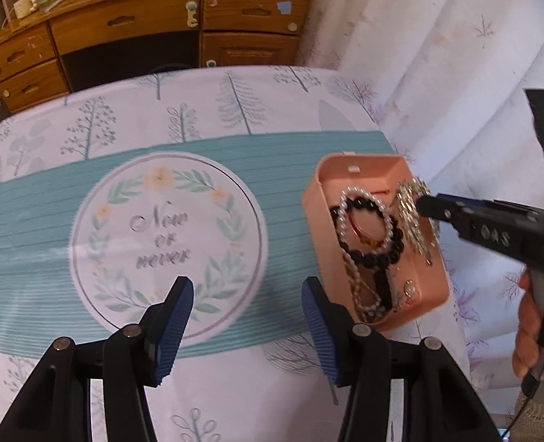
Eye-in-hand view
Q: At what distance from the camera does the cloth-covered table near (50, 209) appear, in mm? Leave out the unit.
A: 204
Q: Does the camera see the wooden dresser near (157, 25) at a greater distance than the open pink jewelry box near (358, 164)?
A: Yep
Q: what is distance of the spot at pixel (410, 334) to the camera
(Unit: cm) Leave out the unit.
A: 23.4
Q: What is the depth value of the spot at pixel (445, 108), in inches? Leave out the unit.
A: 13.8
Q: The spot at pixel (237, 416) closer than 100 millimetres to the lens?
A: Nope
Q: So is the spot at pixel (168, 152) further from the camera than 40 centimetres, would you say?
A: Nope
